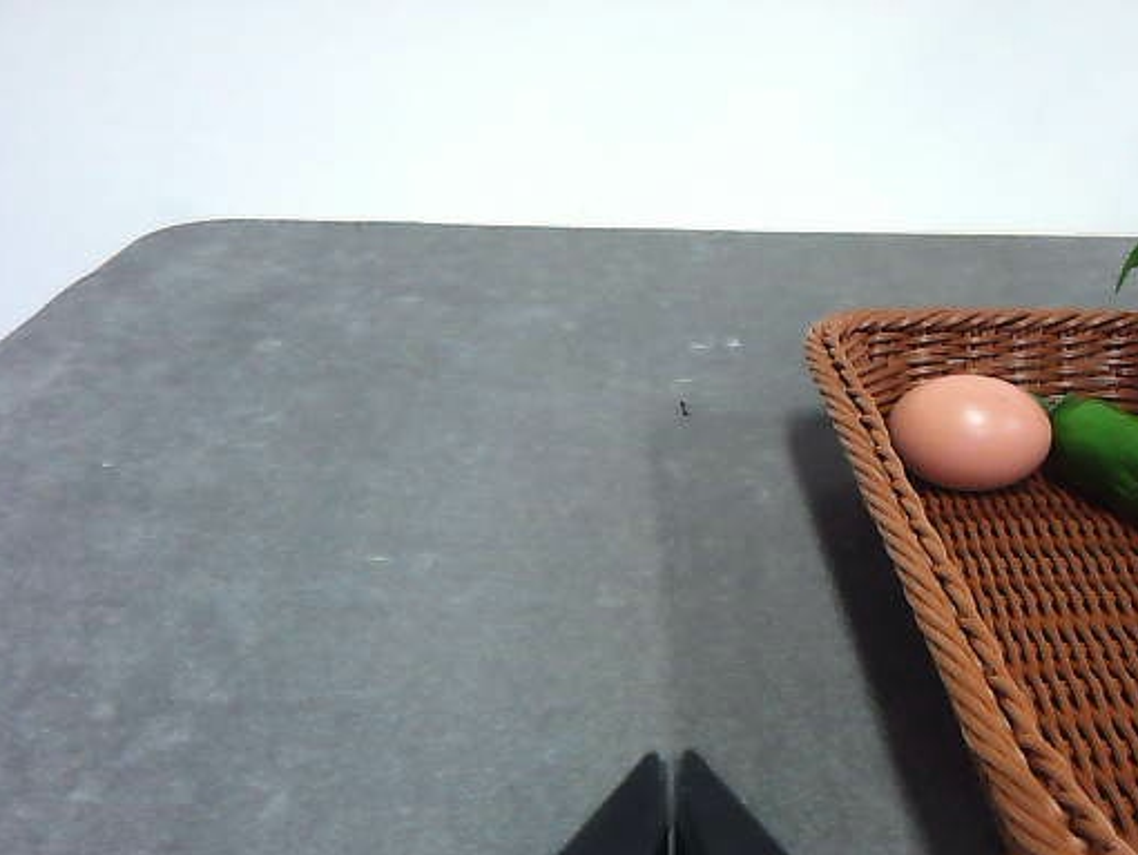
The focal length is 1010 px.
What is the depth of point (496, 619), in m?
0.343
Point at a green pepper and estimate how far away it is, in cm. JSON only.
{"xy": [1114, 456], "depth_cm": 37.0}
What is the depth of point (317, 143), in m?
0.686
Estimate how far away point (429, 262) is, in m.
0.652
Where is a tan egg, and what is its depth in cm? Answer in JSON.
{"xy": [971, 434], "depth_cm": 37.2}
